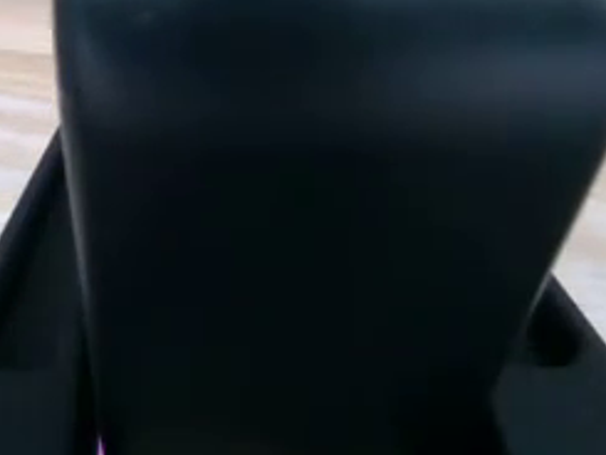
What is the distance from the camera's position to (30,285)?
0.088m

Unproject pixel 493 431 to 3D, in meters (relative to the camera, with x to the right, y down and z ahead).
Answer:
(0.017, 0.019, 0.082)

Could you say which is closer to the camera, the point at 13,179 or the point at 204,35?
the point at 204,35

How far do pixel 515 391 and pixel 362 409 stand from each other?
1.8 cm

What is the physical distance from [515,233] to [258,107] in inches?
0.88

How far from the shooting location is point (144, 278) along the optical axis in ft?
0.197

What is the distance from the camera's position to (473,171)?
0.182ft

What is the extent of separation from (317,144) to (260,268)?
1.2 cm

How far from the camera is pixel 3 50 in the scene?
0.321 meters

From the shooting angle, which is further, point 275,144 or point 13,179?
point 13,179

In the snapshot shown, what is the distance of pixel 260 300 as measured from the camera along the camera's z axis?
0.063 meters

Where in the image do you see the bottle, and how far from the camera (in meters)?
(340, 85), 0.050 meters

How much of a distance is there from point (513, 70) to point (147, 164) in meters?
0.024

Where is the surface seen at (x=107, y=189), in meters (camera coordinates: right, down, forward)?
(-0.013, -0.003, 0.054)

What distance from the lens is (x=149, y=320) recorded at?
0.064 meters

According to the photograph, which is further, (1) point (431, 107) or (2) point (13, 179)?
(2) point (13, 179)

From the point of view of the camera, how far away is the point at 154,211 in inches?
2.17

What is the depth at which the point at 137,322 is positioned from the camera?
64 millimetres
